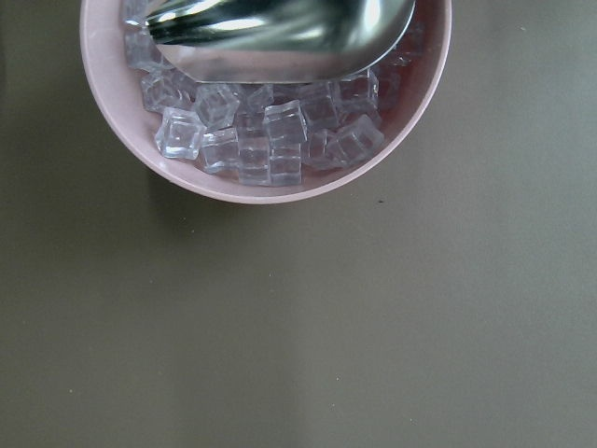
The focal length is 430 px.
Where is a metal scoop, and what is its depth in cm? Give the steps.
Pixel: (279, 27)
Edge pixels: (153, 42), (396, 42)
Size in pixels = 396 - 153 = 243 px
True size ~ 13.6 cm
Depth = focal length * true size / size in pixels = 430 * 13.6 / 243 = 24.1 cm
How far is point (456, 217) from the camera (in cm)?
31.6
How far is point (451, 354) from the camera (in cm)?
31.2
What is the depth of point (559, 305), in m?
0.310
